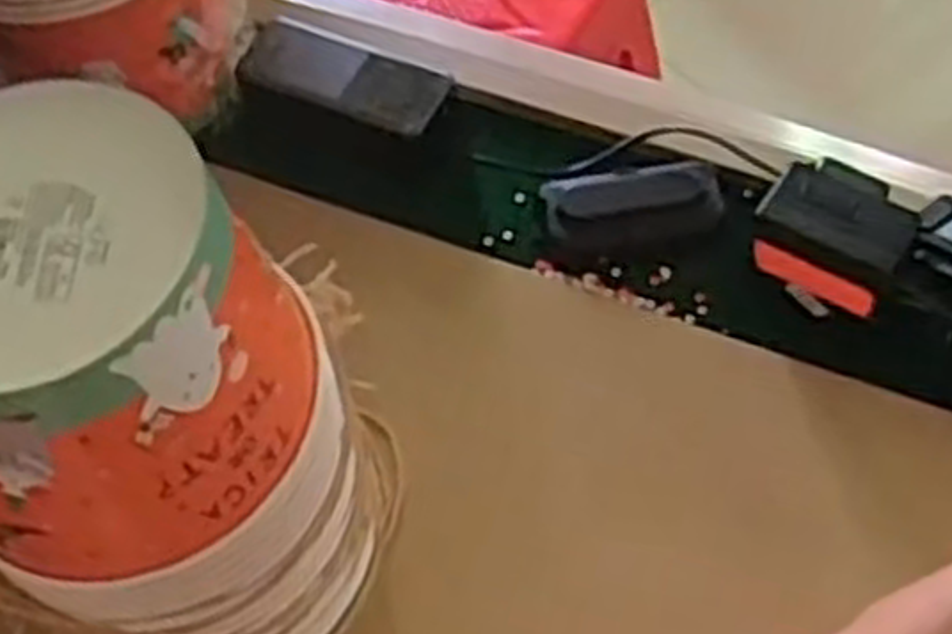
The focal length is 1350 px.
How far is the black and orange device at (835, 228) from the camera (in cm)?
71.2
